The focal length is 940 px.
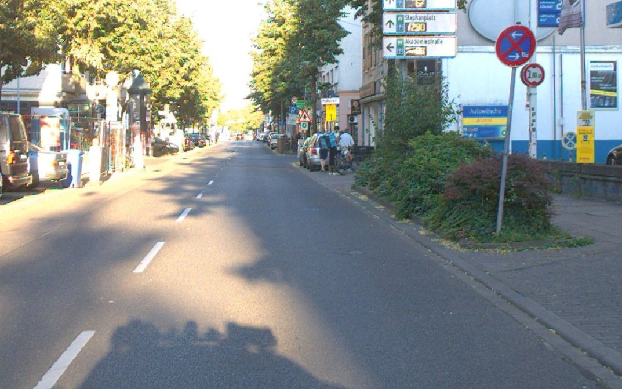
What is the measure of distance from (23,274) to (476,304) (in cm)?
494

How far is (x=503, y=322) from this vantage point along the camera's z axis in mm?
7911

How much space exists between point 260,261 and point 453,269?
2.26 meters

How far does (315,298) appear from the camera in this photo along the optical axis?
29.2 ft

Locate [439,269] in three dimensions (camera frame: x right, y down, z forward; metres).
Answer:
(1.47, 0.81, 10.84)

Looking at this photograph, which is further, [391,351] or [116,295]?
[116,295]

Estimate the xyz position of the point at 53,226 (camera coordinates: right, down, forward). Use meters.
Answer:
(-4.31, 0.52, 15.55)

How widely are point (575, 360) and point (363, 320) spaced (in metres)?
1.84

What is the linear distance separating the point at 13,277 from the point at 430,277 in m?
4.46

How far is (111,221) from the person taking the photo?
53.2ft

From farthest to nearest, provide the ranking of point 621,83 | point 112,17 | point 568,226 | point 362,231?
1. point 112,17
2. point 621,83
3. point 362,231
4. point 568,226

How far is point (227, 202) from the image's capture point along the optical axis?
20.4 metres

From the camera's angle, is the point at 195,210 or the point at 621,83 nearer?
the point at 195,210

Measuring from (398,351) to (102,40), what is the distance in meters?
35.4

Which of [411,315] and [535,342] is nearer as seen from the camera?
[535,342]

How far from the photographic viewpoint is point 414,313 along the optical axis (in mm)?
8185

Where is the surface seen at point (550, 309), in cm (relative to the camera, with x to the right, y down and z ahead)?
(209, 95, 833)

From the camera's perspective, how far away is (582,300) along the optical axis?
8606 millimetres

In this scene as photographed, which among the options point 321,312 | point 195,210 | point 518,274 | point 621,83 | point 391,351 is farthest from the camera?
point 621,83

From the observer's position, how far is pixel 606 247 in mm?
12122

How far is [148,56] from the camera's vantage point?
40.5 metres

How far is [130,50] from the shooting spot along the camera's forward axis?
4004 cm

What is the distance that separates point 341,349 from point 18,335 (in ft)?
8.07
